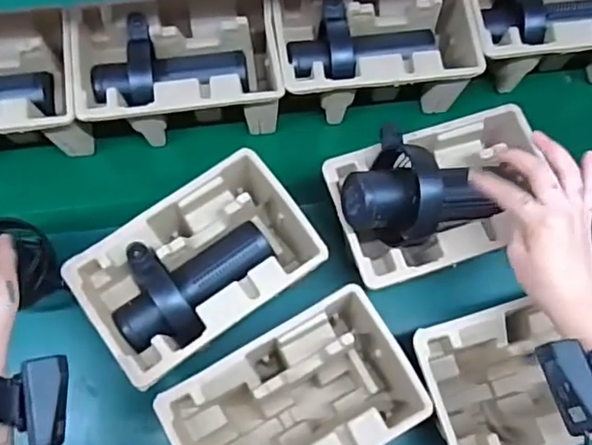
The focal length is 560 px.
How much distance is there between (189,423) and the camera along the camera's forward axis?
0.547 metres

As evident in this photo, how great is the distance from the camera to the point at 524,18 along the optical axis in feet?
2.162

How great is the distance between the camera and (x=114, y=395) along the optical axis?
2.124ft

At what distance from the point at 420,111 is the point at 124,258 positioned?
0.413 meters

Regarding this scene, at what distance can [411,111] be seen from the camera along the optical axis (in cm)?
73.4

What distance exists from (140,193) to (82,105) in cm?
14.1

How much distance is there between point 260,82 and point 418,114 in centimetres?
20.7

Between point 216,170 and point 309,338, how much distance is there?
19.5 cm

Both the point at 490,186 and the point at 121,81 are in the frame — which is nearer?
the point at 490,186

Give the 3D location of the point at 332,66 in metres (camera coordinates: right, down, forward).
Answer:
(0.041, -0.173, 0.642)

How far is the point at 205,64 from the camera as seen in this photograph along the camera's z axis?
2.178 feet

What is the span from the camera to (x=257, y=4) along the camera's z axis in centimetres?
66.7

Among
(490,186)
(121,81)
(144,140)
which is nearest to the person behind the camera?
(490,186)

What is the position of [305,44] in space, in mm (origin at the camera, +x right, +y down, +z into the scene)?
(11, -204, 665)

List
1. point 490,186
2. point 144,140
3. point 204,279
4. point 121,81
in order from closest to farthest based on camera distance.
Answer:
point 490,186
point 204,279
point 121,81
point 144,140

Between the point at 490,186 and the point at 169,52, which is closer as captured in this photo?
the point at 490,186

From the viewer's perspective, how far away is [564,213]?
0.465 meters

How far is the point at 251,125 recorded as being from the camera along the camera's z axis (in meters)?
0.704

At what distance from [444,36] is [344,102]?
163 mm

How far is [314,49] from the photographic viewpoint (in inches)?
26.00

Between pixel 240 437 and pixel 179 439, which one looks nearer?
pixel 179 439

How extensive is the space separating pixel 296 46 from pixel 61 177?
1.089 feet

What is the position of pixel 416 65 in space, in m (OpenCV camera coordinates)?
(0.133, -0.172, 0.628)
